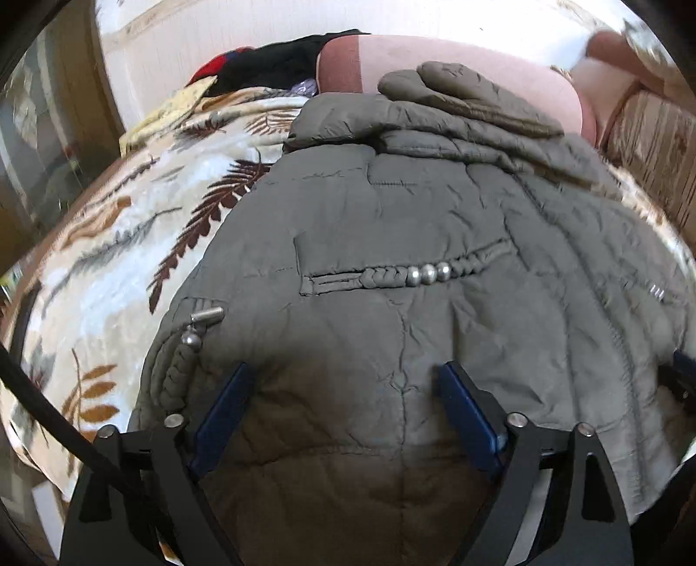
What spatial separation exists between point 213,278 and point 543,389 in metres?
0.18

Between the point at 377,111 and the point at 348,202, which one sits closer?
the point at 348,202

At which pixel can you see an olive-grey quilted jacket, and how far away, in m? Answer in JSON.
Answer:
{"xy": [391, 209], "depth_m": 0.178}

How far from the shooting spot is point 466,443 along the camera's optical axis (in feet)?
0.24

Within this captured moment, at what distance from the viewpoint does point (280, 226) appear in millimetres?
167

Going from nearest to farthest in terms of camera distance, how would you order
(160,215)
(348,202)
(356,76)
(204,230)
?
(348,202) < (204,230) < (160,215) < (356,76)

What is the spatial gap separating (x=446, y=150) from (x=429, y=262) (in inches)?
5.88

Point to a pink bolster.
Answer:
[464,52]

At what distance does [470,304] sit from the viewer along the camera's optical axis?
12.5 centimetres

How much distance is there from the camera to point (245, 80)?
50.3 centimetres

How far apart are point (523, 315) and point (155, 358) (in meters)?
0.18

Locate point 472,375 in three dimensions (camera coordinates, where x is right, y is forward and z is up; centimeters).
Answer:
(5.4, 10.2, -3.6)

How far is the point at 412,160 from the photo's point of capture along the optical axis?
0.22 meters

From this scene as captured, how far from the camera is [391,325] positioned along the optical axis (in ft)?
0.41

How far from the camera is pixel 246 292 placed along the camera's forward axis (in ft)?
0.45

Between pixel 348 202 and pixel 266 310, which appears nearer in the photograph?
pixel 266 310

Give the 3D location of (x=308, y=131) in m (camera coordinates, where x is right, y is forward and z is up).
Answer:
(-0.041, 0.250, 0.174)

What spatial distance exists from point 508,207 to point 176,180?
1.138 ft

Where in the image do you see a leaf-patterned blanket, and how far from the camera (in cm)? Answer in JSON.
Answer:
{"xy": [130, 243], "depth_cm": 21.7}

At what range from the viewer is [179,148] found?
40.4 centimetres
